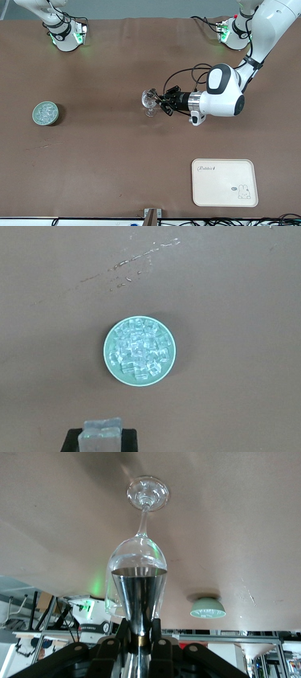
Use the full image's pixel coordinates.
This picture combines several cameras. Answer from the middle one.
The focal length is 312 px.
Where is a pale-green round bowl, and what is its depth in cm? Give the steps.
Location: (140, 351)
Edges: (104, 351), (176, 351)
Span in the image = 176 - 104 = 72 px
Physical span: about 13.5 cm
Distance = focal length * physical span / span in the image = 312 * 13.5 / 72 = 58.5 cm
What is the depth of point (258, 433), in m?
0.657
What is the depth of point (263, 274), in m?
0.599
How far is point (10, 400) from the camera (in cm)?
66.0
